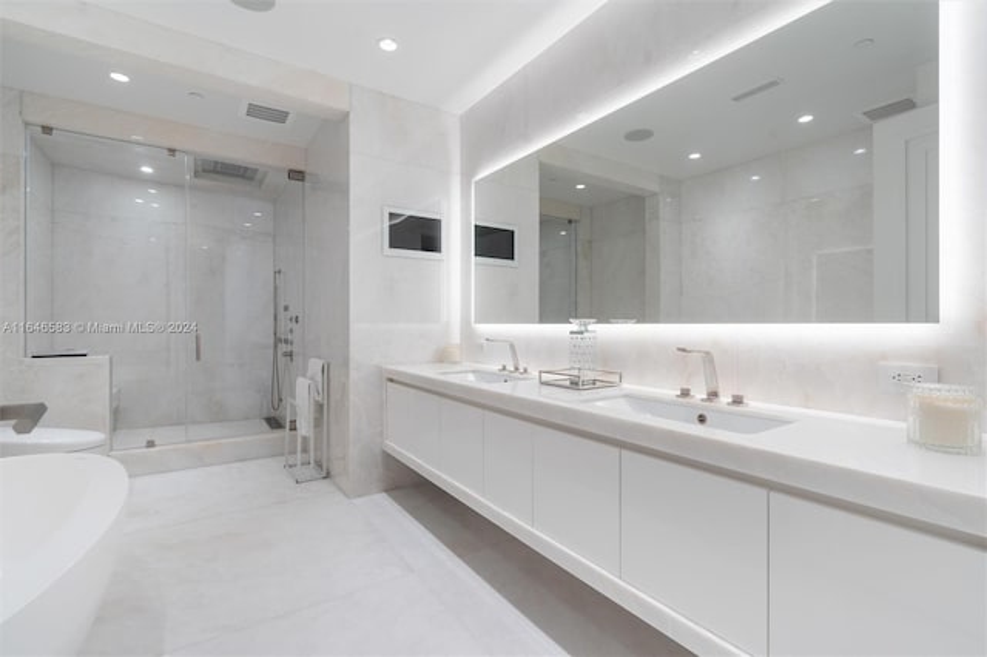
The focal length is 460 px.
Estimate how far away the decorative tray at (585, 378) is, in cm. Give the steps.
Edge pixels: (538, 378), (621, 378)
Actual span ≈ 37.9 cm
Span in the image = 621 - 538 = 83 px
Depth = focal length * actual span / span in the image = 460 * 37.9 / 83 = 210.0 cm
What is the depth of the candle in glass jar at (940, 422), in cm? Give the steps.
Edge pixels: (907, 418), (980, 418)
Actual span ≈ 15.5 cm
Span in the image = 980 - 907 = 73 px
Depth = focal length * actual span / span in the image = 460 * 15.5 / 73 = 97.7 cm
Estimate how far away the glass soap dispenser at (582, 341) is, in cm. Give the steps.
Edge pixels: (582, 318), (582, 370)
Actual span ≈ 25.4 cm
Span in the image = 370 - 318 = 52 px
Depth = focal length * actual span / span in the image = 460 * 25.4 / 52 = 224.7 cm
